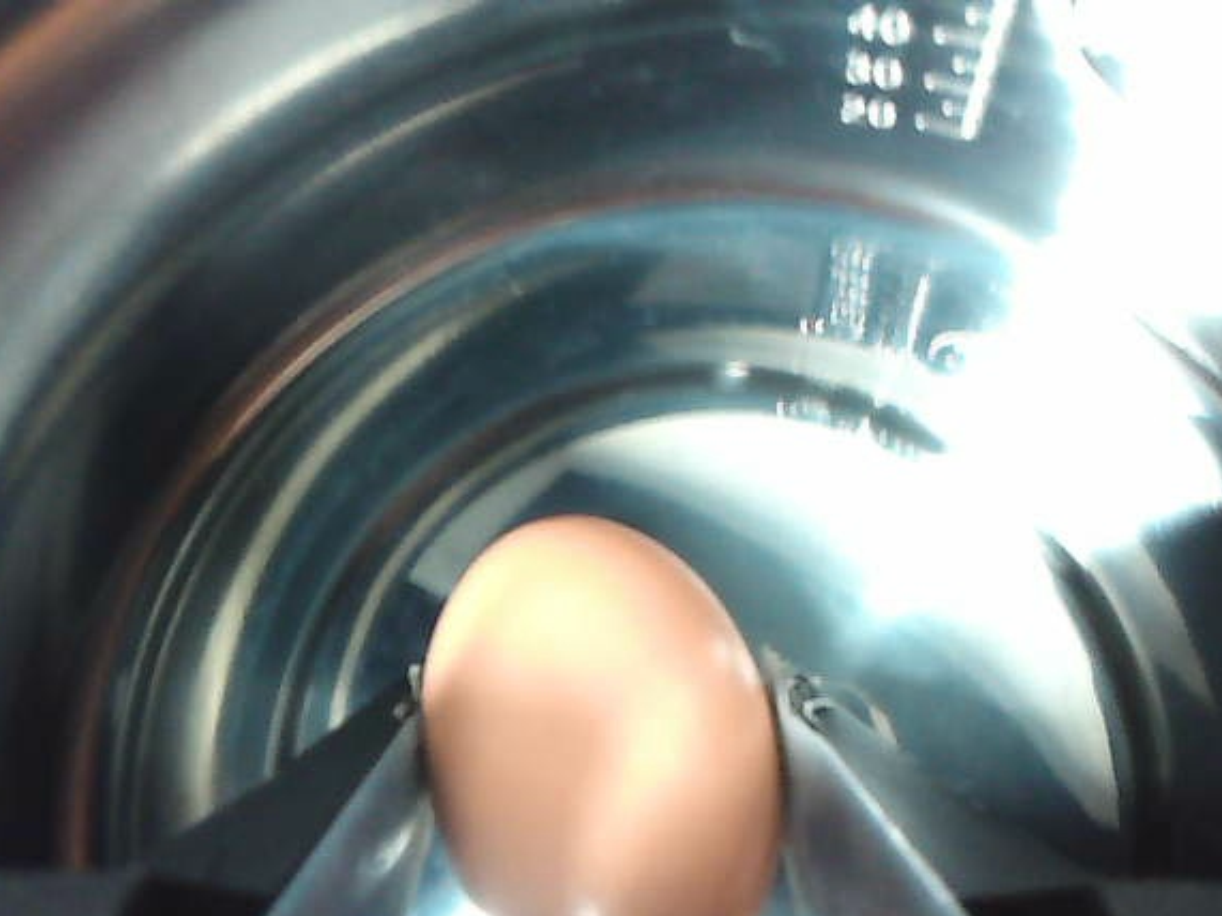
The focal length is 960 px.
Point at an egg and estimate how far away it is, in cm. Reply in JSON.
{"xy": [600, 730], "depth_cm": 11.9}
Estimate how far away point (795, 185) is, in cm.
13.6
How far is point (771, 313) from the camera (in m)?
0.156
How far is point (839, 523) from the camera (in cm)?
17.2
